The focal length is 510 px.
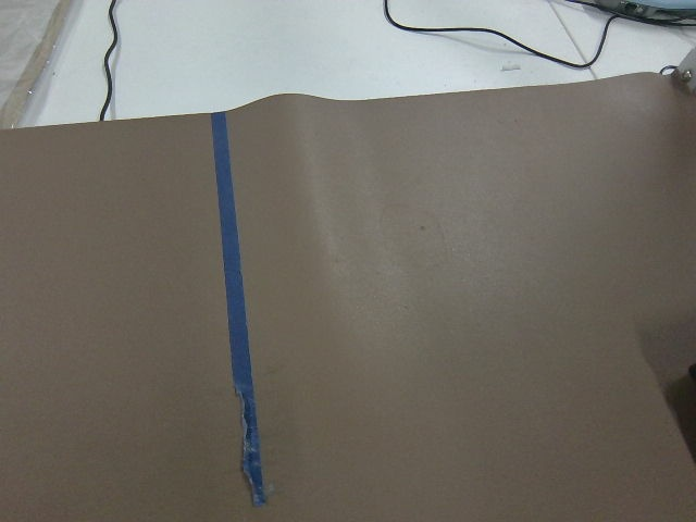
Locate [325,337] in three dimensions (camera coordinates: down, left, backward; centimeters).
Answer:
(4.1, 1.3, -28.4)

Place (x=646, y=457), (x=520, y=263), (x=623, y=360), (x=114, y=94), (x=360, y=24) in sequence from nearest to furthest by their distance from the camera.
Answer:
(x=646, y=457) < (x=623, y=360) < (x=520, y=263) < (x=114, y=94) < (x=360, y=24)

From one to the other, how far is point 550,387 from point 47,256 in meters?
0.30

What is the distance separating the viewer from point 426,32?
0.59 metres

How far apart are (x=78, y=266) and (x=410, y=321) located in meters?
0.20

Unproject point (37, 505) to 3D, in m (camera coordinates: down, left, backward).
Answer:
(0.112, 0.145, -0.234)

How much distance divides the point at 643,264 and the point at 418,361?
0.541 feet

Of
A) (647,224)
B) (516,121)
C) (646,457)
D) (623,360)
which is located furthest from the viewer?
(516,121)

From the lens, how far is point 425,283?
30.6cm

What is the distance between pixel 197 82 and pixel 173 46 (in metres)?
0.06

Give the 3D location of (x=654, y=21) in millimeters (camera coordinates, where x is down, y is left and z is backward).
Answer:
(-303, -381, -626)

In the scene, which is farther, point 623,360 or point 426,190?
point 426,190

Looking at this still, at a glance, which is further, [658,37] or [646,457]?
[658,37]

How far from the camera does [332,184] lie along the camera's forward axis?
337 millimetres

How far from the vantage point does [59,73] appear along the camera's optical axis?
0.51 m

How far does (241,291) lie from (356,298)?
0.07m

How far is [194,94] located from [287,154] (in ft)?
0.73

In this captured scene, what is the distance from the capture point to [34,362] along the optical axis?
0.874ft

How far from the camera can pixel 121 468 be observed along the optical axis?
0.24 metres

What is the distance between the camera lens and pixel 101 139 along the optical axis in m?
0.34

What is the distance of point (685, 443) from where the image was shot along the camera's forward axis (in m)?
0.27

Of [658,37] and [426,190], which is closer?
[426,190]

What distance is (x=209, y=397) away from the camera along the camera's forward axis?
0.26 metres
